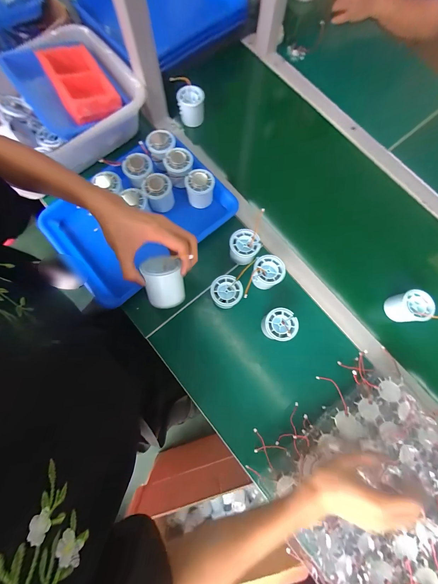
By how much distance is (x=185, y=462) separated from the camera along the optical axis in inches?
32.90

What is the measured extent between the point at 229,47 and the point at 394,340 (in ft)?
2.830

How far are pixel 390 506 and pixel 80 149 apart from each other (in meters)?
0.711

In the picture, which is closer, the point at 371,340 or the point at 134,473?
the point at 371,340

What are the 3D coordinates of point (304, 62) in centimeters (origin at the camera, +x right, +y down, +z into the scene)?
(23.2, -61.9, 61.5)

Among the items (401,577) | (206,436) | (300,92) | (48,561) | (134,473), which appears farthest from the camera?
(206,436)

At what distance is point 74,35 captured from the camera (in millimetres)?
468

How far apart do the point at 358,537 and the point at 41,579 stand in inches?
16.18

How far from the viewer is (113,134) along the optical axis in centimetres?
46.1

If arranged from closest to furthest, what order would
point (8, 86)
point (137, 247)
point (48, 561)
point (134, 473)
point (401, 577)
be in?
point (48, 561), point (137, 247), point (401, 577), point (8, 86), point (134, 473)

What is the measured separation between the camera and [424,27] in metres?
0.648

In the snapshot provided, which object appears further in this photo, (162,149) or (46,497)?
(162,149)

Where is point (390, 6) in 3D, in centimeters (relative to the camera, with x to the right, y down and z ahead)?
(44.5, -73.9, 58.9)

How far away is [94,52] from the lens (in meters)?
0.464

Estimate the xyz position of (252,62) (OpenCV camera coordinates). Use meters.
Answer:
(0.083, -0.565, 0.561)

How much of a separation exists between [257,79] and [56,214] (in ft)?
1.972

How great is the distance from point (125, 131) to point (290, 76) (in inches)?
17.32

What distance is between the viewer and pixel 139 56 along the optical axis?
41.8cm

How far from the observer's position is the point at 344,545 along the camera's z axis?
336mm

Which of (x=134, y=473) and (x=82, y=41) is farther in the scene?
(x=134, y=473)

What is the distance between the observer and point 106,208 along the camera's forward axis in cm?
28.1

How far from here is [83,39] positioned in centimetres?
46.6
